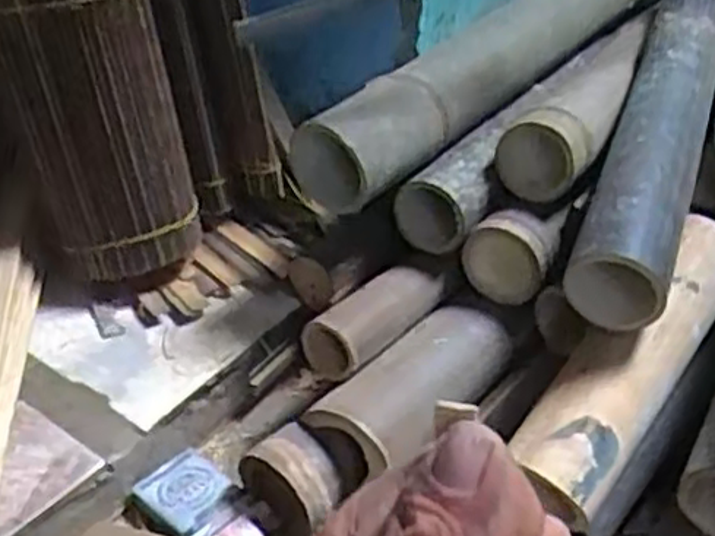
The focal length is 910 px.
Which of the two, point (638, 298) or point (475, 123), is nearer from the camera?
point (638, 298)

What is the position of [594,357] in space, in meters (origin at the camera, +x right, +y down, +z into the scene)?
(0.161, 0.061, 0.607)

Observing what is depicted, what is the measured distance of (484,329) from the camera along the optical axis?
71.3 cm

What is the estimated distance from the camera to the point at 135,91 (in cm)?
68.6

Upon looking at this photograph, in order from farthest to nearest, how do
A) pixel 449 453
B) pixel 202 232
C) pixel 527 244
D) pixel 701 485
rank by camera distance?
pixel 202 232 > pixel 527 244 > pixel 701 485 > pixel 449 453

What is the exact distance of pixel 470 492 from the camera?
0.225 meters

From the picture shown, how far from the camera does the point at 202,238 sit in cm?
77.2

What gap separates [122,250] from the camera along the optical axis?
713 mm

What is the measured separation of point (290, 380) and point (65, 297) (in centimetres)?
18.8

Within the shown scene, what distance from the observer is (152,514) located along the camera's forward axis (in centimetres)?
63.8

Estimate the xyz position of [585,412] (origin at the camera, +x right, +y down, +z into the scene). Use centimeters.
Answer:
(14.5, 9.2, 56.9)

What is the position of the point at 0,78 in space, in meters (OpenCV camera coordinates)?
(-0.274, -0.148, 0.735)

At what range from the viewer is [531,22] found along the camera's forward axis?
0.807m

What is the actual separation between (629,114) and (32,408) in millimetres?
488

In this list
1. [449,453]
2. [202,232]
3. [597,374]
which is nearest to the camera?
[449,453]

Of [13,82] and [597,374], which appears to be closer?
[597,374]

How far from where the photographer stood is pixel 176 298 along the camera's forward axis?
28.83 inches

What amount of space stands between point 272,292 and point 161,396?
134 millimetres

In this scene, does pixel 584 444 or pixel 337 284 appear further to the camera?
pixel 337 284

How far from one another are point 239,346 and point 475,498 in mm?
499

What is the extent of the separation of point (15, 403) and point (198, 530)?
148 millimetres

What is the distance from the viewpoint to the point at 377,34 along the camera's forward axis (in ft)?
2.288

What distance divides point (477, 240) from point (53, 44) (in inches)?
13.34
